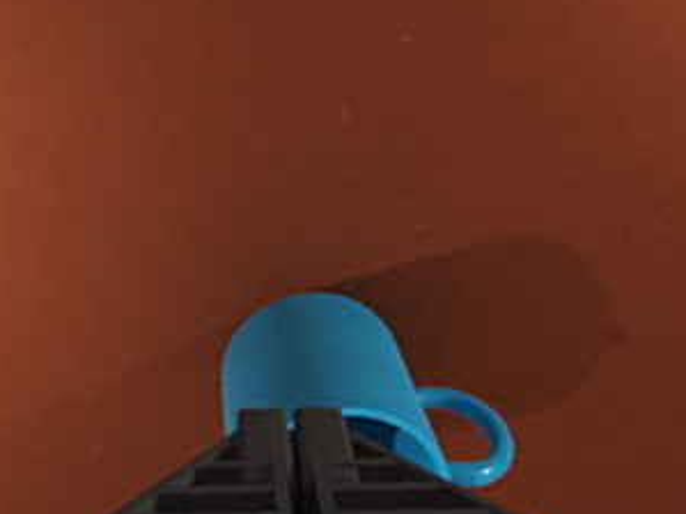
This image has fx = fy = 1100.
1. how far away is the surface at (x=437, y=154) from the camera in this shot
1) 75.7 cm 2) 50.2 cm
2)
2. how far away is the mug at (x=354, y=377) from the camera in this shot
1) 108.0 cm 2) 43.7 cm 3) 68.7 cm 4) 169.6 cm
2)
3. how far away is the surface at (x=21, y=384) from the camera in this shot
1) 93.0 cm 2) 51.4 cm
2)
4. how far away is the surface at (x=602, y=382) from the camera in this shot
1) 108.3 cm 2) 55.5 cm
2)
